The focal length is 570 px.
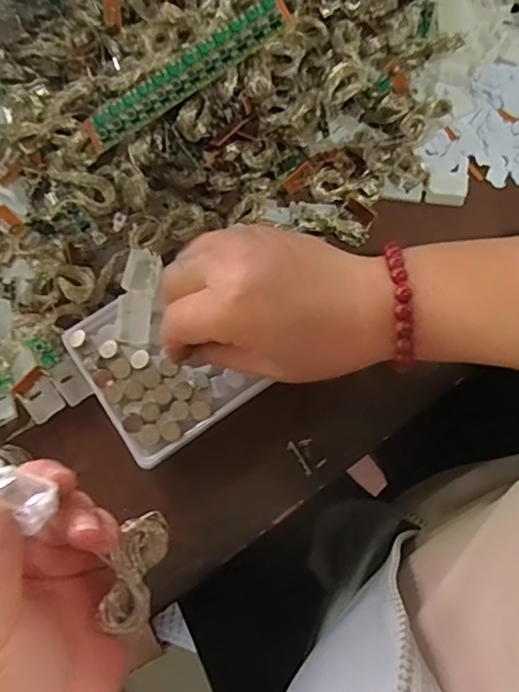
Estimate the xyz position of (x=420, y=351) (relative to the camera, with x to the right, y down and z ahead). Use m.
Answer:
(0.075, 0.002, 0.264)

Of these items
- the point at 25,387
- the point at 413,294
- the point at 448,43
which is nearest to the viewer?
the point at 413,294

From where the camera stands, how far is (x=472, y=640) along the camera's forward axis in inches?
8.18

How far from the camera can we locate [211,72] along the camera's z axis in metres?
0.302

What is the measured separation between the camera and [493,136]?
39.5 centimetres

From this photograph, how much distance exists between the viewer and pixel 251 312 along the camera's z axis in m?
0.254

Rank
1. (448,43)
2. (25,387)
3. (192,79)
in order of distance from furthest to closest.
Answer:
1. (448,43)
2. (25,387)
3. (192,79)

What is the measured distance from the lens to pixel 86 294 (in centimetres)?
34.9

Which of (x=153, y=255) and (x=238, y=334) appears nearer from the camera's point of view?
(x=238, y=334)

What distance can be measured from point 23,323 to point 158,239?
3.87 inches

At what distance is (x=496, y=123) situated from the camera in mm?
395

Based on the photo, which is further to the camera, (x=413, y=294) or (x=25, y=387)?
(x=25, y=387)

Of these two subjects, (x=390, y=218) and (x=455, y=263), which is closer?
(x=455, y=263)

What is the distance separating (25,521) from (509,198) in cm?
34.8

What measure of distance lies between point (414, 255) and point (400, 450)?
12.59 inches

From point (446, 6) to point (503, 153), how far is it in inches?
4.57

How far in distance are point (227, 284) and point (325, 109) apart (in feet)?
0.532

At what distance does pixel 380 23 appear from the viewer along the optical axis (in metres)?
0.394

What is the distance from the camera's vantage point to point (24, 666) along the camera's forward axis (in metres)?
0.221

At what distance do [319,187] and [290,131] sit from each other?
40mm

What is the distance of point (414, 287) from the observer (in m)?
0.259

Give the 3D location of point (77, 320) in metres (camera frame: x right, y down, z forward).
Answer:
(-0.114, -0.016, 0.362)

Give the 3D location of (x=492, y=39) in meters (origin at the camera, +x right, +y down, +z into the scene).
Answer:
(0.168, -0.220, 0.407)
